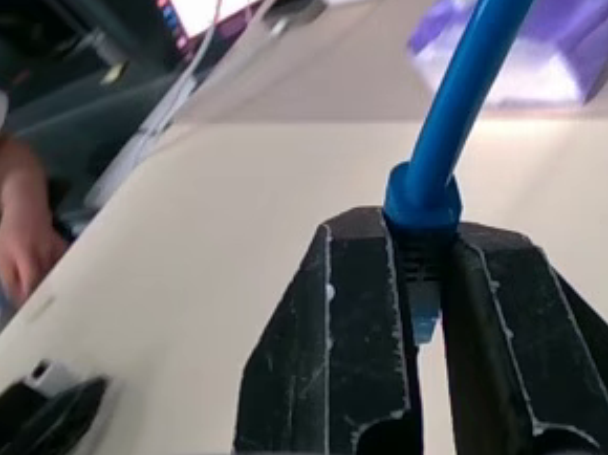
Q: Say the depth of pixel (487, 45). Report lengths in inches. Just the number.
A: 3.3
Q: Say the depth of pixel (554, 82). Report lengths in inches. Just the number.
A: 15.0
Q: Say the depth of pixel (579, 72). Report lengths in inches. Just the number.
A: 14.6
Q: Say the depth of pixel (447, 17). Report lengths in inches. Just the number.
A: 16.0
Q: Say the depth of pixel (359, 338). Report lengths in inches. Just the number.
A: 2.9
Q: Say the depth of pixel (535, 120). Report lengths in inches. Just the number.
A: 15.8
